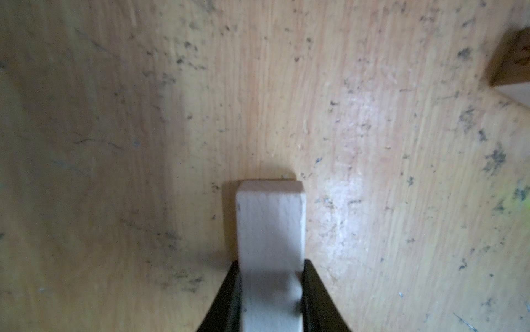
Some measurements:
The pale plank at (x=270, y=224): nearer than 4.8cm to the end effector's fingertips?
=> yes
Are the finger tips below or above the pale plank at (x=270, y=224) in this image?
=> below
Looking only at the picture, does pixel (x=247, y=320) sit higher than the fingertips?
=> no
